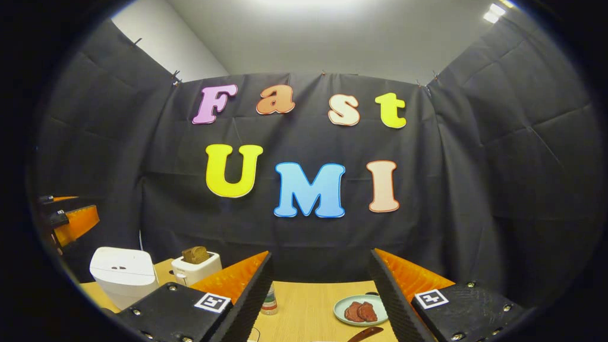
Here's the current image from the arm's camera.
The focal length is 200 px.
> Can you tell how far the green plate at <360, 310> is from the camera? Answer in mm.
435 millimetres.
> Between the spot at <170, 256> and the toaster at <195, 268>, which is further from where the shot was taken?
The spot at <170, 256>.
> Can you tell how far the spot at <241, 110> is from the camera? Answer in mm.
1045 millimetres.
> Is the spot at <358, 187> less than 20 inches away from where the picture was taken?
No.
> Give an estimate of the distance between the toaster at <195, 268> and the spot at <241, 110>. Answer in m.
0.945 metres.
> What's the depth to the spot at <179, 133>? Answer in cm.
101.2 centimetres.
